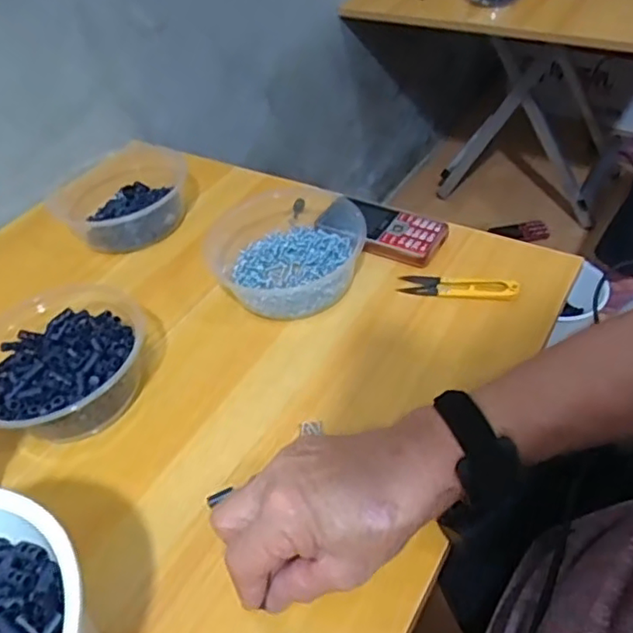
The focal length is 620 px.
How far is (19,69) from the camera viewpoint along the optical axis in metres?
0.697

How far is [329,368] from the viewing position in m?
0.518

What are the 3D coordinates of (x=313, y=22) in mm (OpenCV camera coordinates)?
(-6, -541, 1106)

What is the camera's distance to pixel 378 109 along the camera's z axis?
139.4cm

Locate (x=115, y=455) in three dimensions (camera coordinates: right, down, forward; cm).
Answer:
(-15.1, 10.5, 49.1)

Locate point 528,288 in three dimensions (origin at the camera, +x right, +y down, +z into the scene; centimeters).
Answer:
(18.9, -2.5, 53.5)

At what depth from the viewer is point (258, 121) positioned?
1.071 m

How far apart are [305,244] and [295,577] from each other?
0.332 meters

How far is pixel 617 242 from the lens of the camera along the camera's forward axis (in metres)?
1.061

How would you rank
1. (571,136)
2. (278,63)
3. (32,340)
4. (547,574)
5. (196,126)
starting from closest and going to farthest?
(547,574)
(32,340)
(196,126)
(278,63)
(571,136)

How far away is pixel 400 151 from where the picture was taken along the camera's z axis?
154.5cm

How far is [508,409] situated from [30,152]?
62.7cm

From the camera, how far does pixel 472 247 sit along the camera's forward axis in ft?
1.947

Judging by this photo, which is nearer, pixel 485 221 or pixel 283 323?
pixel 283 323

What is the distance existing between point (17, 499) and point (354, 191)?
3.919 ft

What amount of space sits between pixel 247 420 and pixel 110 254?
0.277 meters

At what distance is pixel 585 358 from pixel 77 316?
0.407 meters

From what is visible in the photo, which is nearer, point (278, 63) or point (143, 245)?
point (143, 245)

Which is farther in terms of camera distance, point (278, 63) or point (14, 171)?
point (278, 63)

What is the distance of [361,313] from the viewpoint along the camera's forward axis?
554 mm

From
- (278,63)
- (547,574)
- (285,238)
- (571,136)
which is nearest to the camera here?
(547,574)

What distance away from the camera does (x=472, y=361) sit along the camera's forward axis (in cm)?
49.7
